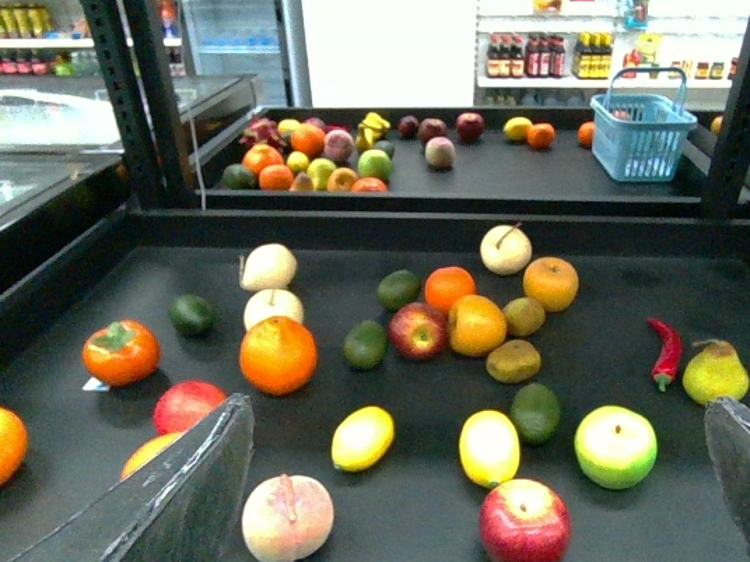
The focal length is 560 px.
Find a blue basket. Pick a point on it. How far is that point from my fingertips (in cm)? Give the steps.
Where the fingertips would meet: pixel (473, 417), depth ≈ 10.0 cm
Blue basket: pixel (642, 132), depth ≈ 132.0 cm
Forward = object depth - fingertip depth = 132.0 - 10.0 = 122.0 cm
Right of the fingertips ≈ 49.9 cm
Down from the fingertips ≈ -40.4 cm
Distance = √(forward² + right² + down²) = √(122.0² + 49.9² + (-40.4)²) = 137.9 cm
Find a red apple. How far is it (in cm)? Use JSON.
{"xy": [525, 527], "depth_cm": 48.6}
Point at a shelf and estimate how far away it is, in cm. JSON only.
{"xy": [610, 299], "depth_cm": 91.8}
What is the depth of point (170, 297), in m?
0.920
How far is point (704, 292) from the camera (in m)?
0.937
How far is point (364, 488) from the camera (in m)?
0.594
